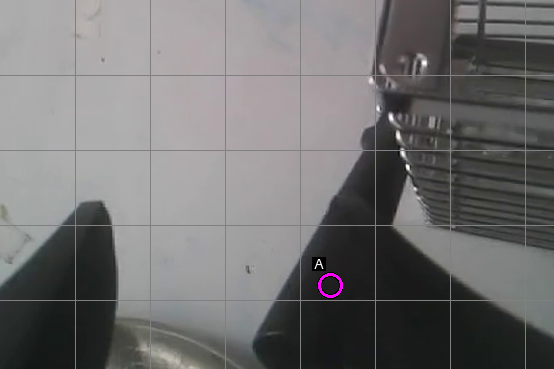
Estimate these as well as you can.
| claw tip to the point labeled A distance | 3.0 cm. |
